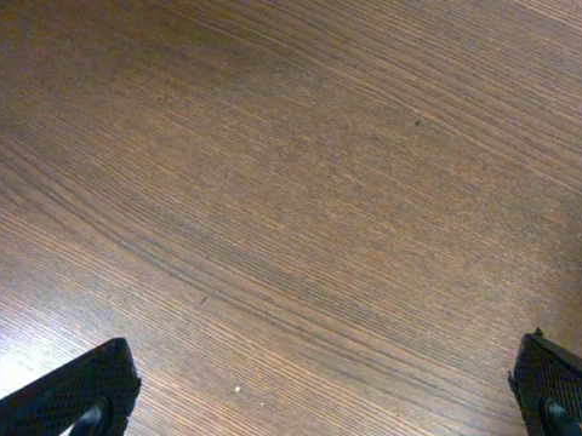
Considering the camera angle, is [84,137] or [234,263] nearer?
[234,263]

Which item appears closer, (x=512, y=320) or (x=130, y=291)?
(x=512, y=320)

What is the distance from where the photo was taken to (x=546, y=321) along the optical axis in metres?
0.229

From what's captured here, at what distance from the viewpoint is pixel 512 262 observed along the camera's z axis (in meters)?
0.236

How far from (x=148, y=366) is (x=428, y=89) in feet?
0.843

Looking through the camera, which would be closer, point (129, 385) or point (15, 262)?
point (129, 385)

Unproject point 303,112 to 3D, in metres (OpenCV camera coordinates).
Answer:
(0.009, -0.071, 0.266)

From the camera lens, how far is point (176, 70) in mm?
281

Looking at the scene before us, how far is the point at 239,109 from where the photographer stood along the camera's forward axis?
0.271 m

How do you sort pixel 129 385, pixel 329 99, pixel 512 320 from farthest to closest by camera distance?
pixel 329 99 → pixel 512 320 → pixel 129 385

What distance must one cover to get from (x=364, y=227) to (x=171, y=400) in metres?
0.163

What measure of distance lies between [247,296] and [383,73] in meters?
0.173

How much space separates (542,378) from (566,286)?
192mm

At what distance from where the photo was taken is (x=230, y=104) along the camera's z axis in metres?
0.273

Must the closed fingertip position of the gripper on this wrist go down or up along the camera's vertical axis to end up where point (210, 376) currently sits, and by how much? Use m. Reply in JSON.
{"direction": "down", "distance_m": 0.066}

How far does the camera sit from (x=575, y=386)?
2.68 inches

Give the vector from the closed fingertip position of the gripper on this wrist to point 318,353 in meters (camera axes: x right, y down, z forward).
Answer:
(0.009, 0.051, 0.150)

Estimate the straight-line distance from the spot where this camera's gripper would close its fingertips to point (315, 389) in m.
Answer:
0.165

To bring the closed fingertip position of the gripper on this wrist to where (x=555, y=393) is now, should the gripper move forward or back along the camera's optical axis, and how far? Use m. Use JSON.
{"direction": "back", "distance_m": 0.021}

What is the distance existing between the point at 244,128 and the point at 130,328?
0.492 feet

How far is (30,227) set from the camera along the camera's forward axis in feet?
0.920

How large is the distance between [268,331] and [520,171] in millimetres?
192

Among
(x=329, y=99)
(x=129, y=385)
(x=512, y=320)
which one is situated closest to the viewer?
(x=129, y=385)

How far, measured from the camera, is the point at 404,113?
0.256m

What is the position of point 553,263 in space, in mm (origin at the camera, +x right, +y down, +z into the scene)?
(165, 29, 232)

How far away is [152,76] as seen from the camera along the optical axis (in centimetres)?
28.3

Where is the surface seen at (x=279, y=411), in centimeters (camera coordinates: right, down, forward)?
(-0.7, 12.0, 24.4)
